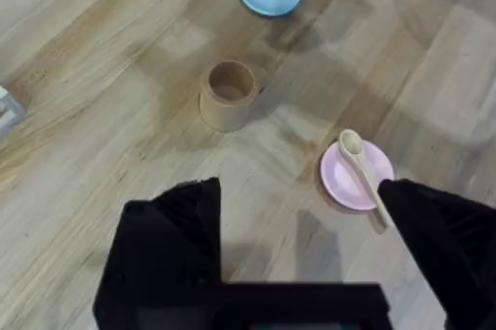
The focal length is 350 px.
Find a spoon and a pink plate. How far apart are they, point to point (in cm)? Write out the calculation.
Spoon: at (350, 140), depth ≈ 37.5 cm
Pink plate: at (342, 182), depth ≈ 37.2 cm
Gap in the image plane ≈ 4.6 cm
Depth gap = 37.5 − 37.2 = 0.3 cm
Total distance = √(gap in the image plane² + depth gap²) = √(4.6² + 0.3²) = 4.6 cm
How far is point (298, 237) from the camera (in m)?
0.35
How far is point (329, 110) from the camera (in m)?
0.41
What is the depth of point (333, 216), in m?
0.36
